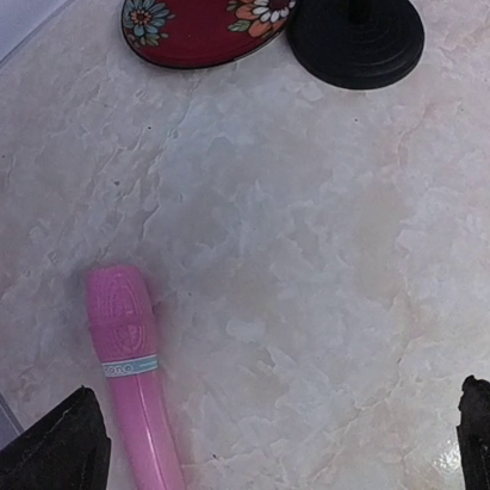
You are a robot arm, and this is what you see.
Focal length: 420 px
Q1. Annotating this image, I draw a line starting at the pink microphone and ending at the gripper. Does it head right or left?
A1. right

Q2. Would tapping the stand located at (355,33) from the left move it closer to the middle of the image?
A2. no

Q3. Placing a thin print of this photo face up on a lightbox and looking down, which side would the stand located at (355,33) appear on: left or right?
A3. right

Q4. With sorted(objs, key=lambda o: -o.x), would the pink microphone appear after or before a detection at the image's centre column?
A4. after

